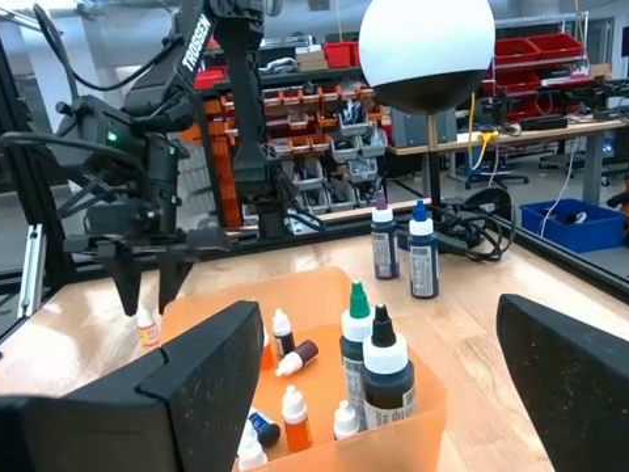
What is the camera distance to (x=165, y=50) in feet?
1.801

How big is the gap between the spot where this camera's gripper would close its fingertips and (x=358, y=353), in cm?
17.3

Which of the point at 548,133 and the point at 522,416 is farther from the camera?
the point at 548,133

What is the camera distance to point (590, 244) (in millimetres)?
2423

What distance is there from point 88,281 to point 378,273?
0.479 m

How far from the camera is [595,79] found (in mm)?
2730

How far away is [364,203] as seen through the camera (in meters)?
2.347

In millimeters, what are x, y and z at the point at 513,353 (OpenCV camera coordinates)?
(46, 27, 95)

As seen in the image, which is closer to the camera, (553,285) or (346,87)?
(553,285)

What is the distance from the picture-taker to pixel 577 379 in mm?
73

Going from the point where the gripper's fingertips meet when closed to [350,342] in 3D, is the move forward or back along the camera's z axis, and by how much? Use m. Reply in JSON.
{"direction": "forward", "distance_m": 0.166}

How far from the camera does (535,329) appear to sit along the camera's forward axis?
0.086m

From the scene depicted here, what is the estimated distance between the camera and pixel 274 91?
2.227 meters

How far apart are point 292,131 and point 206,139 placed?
0.531 meters

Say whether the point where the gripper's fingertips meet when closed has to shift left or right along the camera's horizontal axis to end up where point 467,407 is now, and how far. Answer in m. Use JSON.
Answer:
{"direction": "right", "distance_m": 0.105}

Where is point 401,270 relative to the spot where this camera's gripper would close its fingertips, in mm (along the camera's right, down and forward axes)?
(106, 30, 487)

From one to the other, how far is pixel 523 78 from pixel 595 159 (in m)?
0.717

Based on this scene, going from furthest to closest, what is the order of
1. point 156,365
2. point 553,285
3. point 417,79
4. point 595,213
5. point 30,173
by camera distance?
point 595,213, point 30,173, point 417,79, point 553,285, point 156,365

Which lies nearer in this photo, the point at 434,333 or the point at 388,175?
the point at 434,333

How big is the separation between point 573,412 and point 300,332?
414 millimetres

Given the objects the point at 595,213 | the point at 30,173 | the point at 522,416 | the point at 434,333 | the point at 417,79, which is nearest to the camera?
the point at 522,416

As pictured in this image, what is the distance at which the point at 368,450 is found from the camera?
21.9 centimetres

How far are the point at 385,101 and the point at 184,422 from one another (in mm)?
630

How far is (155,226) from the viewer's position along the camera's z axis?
0.484m

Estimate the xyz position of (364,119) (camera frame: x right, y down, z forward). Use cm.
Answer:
(27.2, -61.6, 225.9)

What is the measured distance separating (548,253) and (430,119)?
26.1 cm

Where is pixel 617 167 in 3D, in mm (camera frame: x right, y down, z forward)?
(2529, -573, 3377)
